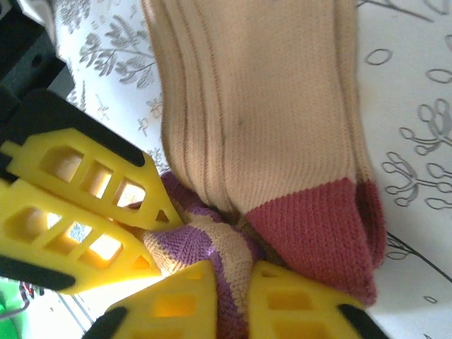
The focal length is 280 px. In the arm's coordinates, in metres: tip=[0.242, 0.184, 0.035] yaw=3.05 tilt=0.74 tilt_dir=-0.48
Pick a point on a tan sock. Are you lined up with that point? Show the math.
Tan sock: pixel (262, 106)
Where the gripper would land, going straight down: (272, 246)
Offset right in the picture ~ 0.002 m
Offset up in the picture ~ 0.055 m
Picture right, in the arm's axes = (cos(yaw), sin(yaw)) = (cos(3.05), sin(3.05)) = (-0.996, 0.091)
Picture up, in the arm's axes = (-sin(yaw), cos(yaw)) = (-0.091, -0.996)
Move = offset right * picture right + offset up * picture up = 0.002 * (-0.996, 0.091) + 0.055 * (-0.091, -0.996) = (-0.007, -0.055) m
New position = tip + move = (0.242, 0.184) + (-0.007, -0.055) = (0.235, 0.129) m
Distance to move = sqrt((-0.007)**2 + (-0.055)**2) = 0.055 m
Lined up (within 0.02 m)? 0.055 >= 0.02, so no
